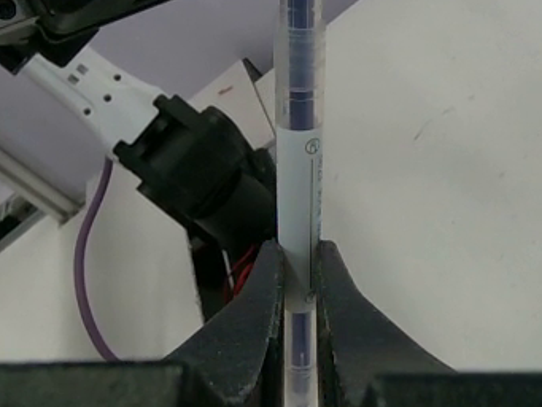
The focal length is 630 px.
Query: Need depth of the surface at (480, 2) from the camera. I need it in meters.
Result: ~0.573 m.
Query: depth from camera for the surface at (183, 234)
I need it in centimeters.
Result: ~64.5 cm.
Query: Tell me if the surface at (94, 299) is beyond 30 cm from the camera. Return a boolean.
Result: True
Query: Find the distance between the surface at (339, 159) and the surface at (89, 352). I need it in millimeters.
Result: ~309 mm.
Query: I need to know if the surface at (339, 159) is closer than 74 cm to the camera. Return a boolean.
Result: True
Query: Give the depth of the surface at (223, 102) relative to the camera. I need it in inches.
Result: ~29.6 in.
